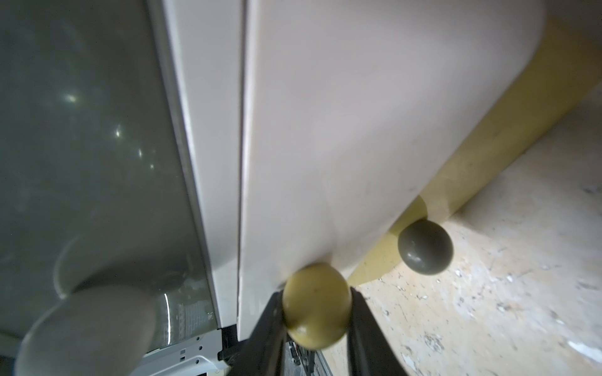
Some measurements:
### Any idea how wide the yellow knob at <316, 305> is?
roughly 3 centimeters

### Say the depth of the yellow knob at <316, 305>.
roughly 8 centimeters

